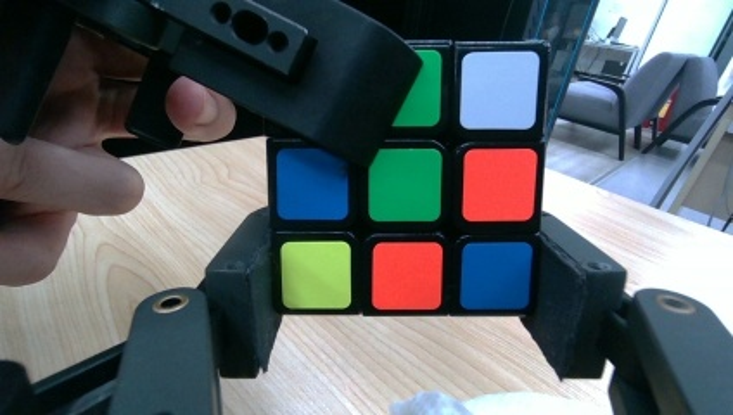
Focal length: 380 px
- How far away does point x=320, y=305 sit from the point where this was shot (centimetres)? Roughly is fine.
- 8cm
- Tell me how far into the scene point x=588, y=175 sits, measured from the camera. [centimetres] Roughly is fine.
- 241cm
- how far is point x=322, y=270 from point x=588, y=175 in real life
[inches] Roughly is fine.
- 109in
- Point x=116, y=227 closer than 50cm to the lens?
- yes
